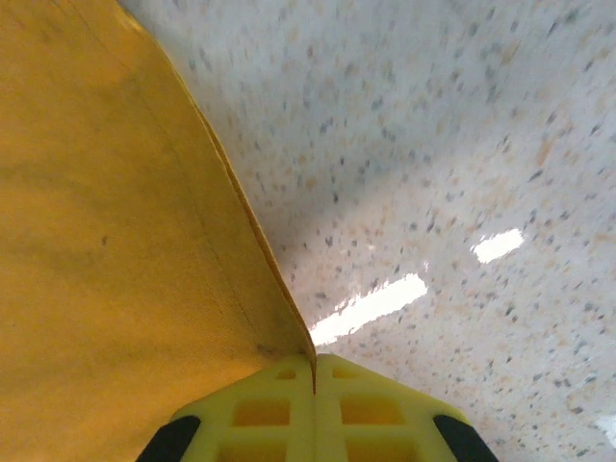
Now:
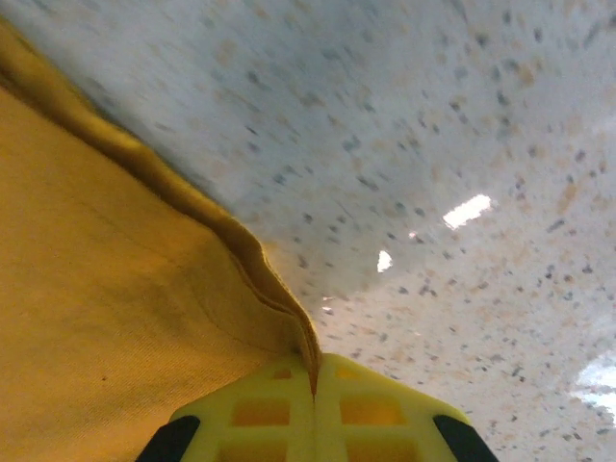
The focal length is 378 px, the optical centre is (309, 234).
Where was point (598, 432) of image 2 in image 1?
[583, 378]
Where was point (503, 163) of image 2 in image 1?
[492, 122]
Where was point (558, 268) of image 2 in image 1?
[539, 213]
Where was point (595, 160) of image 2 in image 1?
[563, 121]
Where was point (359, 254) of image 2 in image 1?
[379, 193]
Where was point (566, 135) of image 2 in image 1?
[539, 101]
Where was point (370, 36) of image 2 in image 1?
[394, 24]
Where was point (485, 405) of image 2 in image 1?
[482, 342]
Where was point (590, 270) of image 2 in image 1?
[565, 217]
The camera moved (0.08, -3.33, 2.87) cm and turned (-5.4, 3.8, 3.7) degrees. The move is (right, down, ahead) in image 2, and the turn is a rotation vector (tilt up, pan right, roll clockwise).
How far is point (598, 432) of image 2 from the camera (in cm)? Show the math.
Same point in image 1: (583, 378)
Lens distortion: small
Corrected for the turn = (583, 378) rotated by (5.4, -3.8, -3.7) degrees = (547, 318)
Shift in y = 318 - 432 = -114 px
Pixels from centre = 318 - 234 = 84 px
Depth = (focal length × move down - pixels from centre × move ahead) / shift = (378 × (-3.33) - 84 × 2.87) / (-114) = (-1258.74 - 241.08) / (-114) = -1499.82 / (-114) = 13.2 cm
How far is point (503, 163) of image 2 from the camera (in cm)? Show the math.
Same point in image 1: (492, 122)
Lens distortion: small
Corrected for the turn = (492, 122) rotated by (5.4, -3.8, -3.7) degrees = (459, 75)
Shift in y = 75 - 163 = -88 px
Pixels from centre = 75 - 234 = -159 px
Depth = (focal length × move down - pixels from centre × move ahead) / shift = (378 × (-3.33) - (-159) × 2.87) / (-88) = (-1258.74 - (-456.33)) / (-88) = -802.41 / (-88) = 9.1 cm
